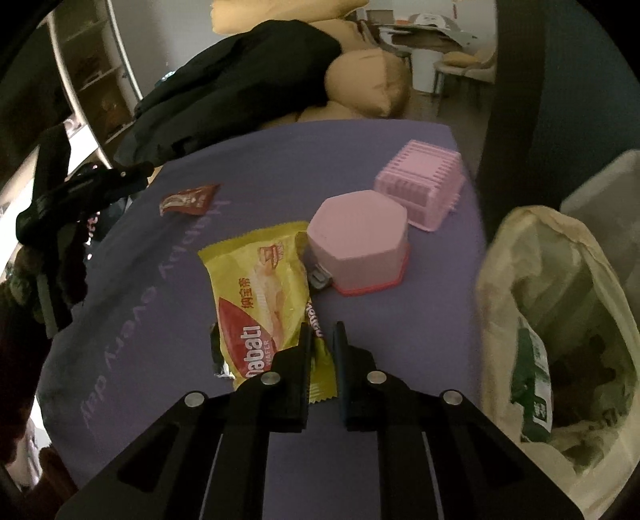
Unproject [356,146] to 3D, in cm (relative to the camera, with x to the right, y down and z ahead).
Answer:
(4.4, -15.1, 27.4)

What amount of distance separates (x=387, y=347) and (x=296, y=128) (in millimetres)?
352

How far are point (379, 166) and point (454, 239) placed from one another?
0.120 metres

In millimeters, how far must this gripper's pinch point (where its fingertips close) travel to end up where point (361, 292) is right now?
39

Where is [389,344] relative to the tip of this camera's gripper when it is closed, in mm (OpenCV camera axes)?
(37, 5, 0)

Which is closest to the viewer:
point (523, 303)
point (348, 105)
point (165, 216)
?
point (523, 303)

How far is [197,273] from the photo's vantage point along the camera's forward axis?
0.196 metres

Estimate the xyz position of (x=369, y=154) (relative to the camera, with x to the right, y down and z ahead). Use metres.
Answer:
(0.055, -0.132, 0.258)

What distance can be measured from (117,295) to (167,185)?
225mm

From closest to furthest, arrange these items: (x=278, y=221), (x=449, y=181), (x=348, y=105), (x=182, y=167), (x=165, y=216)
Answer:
(x=449, y=181), (x=278, y=221), (x=165, y=216), (x=182, y=167), (x=348, y=105)

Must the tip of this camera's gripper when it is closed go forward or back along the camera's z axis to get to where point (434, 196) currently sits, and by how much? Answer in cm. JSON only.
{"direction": "forward", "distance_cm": 2.4}

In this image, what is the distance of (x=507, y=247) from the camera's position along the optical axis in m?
0.128

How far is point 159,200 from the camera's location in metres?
0.321

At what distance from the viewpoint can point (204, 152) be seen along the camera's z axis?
14.98 inches

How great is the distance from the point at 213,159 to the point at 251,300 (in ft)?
1.067

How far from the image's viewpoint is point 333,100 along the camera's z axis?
1.558 ft

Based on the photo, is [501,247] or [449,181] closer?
[501,247]

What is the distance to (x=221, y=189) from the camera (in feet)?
0.914

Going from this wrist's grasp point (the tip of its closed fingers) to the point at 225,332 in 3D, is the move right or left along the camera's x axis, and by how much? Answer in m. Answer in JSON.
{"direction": "left", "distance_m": 0.054}

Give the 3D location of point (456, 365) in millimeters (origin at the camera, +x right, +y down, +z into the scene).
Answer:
(73, 51, 112)

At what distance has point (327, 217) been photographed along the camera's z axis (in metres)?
0.142

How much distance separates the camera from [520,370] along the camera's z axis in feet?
0.309

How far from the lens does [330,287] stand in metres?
0.160

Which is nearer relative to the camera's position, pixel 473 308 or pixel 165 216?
pixel 473 308

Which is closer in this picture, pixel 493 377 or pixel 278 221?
pixel 493 377

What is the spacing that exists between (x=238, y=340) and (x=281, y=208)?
138 mm

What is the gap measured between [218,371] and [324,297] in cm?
8.3
